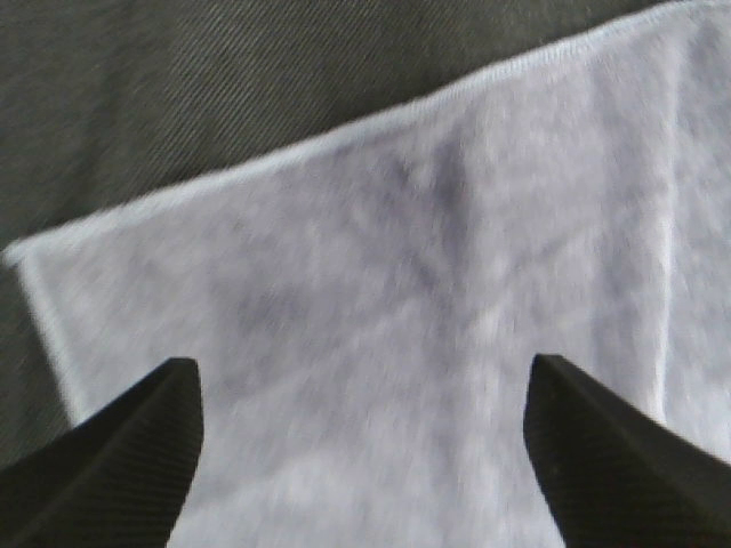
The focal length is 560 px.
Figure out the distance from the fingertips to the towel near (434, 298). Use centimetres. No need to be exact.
8 centimetres.

